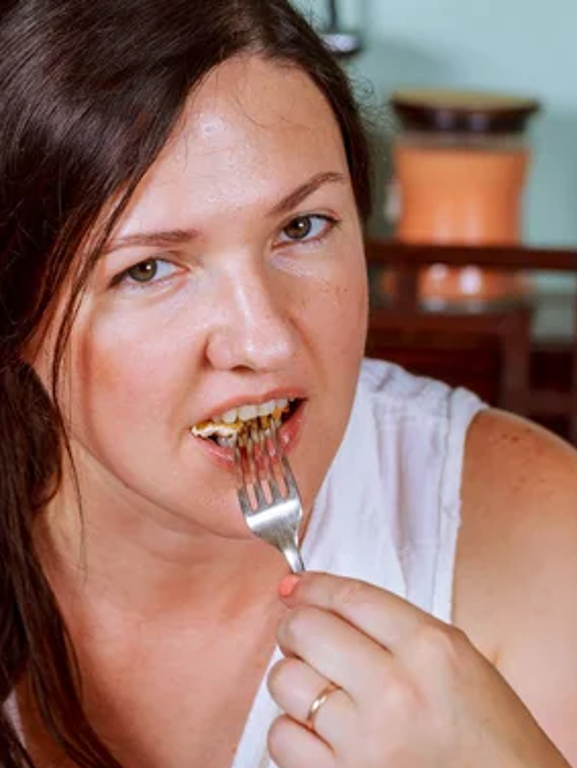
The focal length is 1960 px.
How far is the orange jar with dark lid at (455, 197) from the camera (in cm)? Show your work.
Opposite edges: (464, 90), (464, 301)
Actual size ≈ 28.1 cm
Apparent size = 301 - 90 = 211 px
Depth = focal length × actual size / apparent size = 1960 × 28.1 / 211 = 261.0 cm
